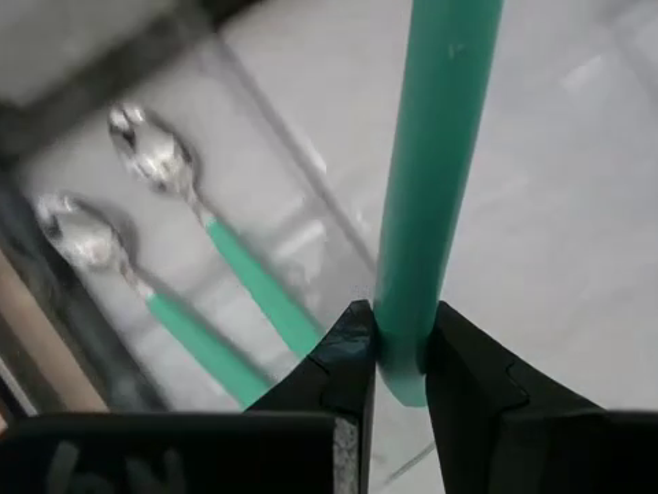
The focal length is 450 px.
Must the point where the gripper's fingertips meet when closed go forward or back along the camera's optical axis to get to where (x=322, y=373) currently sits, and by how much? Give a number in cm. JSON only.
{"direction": "back", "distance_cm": 4.0}

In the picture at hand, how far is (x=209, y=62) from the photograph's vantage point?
0.958ft

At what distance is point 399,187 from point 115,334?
0.861 feet

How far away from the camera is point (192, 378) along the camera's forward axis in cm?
29.0

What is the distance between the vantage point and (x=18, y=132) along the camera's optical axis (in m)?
0.284

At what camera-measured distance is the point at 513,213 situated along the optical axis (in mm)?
280

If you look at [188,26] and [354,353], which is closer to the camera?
[354,353]

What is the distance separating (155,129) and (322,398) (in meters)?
0.270

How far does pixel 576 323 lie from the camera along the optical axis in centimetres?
27.6

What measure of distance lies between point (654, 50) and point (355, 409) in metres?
0.334

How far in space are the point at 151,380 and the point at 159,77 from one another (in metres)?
0.193

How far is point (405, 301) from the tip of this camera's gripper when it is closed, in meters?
0.027

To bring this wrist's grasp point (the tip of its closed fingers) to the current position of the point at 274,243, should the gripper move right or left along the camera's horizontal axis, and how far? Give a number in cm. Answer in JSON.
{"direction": "left", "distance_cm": 5.0}

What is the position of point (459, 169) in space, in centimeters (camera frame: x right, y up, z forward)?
(2.1, 1.3, 7.1)

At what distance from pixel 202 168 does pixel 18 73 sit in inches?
5.17

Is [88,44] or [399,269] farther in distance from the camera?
[88,44]

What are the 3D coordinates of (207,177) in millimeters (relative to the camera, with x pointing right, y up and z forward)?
(-77, 44, 289)

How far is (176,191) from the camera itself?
0.944 feet

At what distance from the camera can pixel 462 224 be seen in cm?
28.2

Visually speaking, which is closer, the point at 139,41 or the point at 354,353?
the point at 354,353

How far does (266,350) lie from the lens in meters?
0.285

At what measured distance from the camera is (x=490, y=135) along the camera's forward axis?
28.2 cm

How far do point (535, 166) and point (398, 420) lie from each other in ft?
0.610

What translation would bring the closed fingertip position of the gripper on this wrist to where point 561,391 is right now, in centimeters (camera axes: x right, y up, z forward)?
(1.8, -0.1, -4.7)

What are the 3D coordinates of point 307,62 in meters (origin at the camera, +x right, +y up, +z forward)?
(-0.013, 0.120, 0.290)
